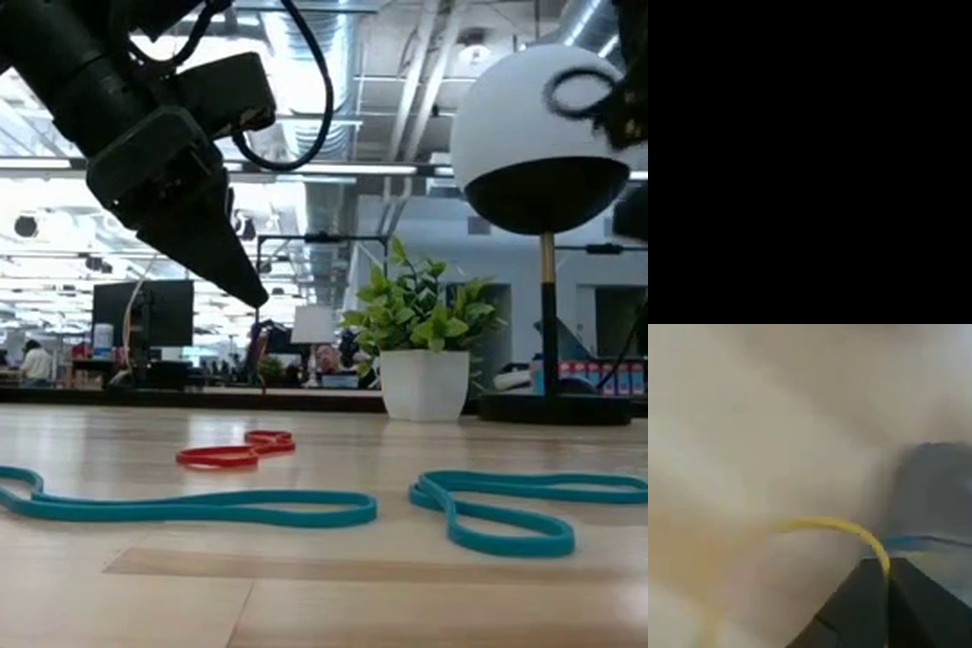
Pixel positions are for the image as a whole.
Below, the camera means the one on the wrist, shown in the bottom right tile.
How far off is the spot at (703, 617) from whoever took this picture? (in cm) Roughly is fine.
around 19 centimeters
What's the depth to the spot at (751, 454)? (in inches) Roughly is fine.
around 9 inches
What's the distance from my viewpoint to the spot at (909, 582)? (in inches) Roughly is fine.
around 4 inches
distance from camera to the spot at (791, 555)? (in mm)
around 217 millimeters
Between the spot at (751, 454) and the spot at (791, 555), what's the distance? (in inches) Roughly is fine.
around 2 inches
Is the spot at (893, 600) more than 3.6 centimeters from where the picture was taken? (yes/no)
yes
